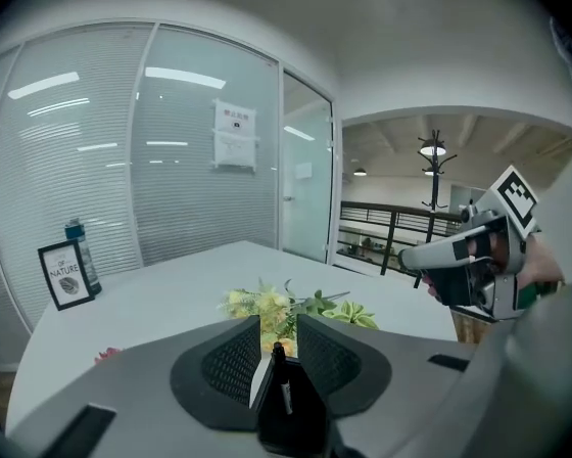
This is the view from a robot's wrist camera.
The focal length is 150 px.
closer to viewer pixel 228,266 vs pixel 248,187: pixel 228,266
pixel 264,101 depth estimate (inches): 43.4
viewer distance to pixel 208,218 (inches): 38.6
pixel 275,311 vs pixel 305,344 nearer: pixel 305,344
